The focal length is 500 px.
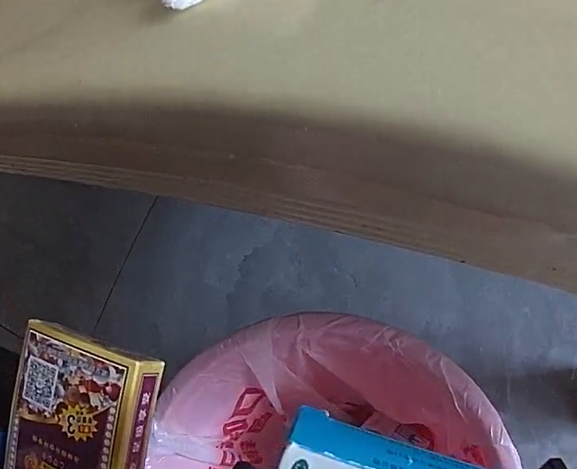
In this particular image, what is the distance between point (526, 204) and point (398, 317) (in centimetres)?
46.7

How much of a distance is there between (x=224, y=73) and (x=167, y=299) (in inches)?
22.03

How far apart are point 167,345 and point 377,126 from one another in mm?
574

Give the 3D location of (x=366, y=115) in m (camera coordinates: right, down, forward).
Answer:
(0.020, -0.033, 0.132)

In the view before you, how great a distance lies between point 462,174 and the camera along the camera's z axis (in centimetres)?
12.6

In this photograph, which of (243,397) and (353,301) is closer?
(243,397)

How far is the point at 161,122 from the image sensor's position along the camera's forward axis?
0.543 feet

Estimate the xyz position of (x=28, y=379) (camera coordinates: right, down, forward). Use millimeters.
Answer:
(-103, 49, 170)

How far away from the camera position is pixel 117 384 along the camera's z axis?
6.23 inches

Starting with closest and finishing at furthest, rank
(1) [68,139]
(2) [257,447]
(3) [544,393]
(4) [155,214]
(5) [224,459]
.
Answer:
(1) [68,139], (5) [224,459], (2) [257,447], (3) [544,393], (4) [155,214]

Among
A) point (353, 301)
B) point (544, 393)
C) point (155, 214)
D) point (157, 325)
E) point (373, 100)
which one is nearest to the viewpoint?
point (373, 100)

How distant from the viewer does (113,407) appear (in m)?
0.157

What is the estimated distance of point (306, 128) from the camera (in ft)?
0.463

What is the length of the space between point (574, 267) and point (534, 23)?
0.095 m

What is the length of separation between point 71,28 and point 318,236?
478mm

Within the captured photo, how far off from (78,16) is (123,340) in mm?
541

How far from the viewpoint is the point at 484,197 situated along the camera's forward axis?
0.127 meters

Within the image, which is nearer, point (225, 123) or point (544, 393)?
point (225, 123)

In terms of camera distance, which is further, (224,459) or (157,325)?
(157,325)

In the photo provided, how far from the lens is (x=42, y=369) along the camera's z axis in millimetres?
169

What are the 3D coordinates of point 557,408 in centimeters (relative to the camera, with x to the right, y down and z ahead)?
(29.5, 18.7, 47.0)

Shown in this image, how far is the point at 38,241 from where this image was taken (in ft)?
2.673

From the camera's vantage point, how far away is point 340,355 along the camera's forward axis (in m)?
0.332
